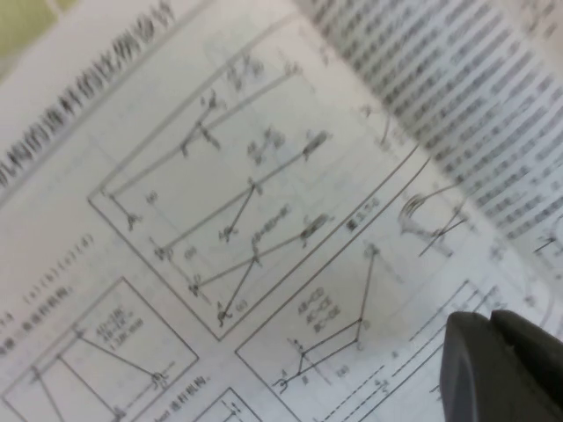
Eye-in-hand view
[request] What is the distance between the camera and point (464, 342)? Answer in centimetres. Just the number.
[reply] 10.0
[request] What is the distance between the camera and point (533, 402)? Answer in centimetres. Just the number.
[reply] 7.6
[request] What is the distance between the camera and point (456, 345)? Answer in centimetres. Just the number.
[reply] 10.6
